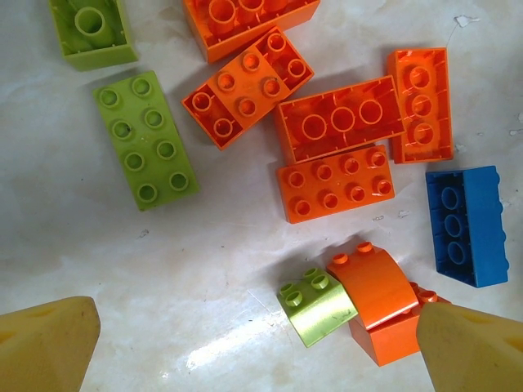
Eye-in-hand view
Would the long lime brick at <147, 139> appear on the right or left if this photo were shown unmirrored?
A) left
B) right
A) left
If fog creeps into the image from the top edge, which of the small lime brick at <317, 305> or the long lime brick at <147, 139> is swallowed first?
A) the small lime brick
B) the long lime brick
B) the long lime brick
Scanning upward from the bottom edge of the image, which of the blue brick at <466, 224> or the long lime brick at <147, 139> do you hit first?
A) the blue brick
B) the long lime brick
A) the blue brick
After a left-right flip of the picture, where would the curved orange brick at <374, 282> sit relative to the blue brick at <466, 224>: right or left?
A) right
B) left
A) right
Which side of the gripper, from the camera's view, would an incorrect description put the long lime brick at <147, 139> on, left or right?
A) left
B) right
B) right
If you cut the photo vertically between the blue brick at <466, 224> and the curved orange brick at <374, 282>, would the curved orange brick at <374, 282> be on the right-hand piece?
A) no
B) yes
A) no
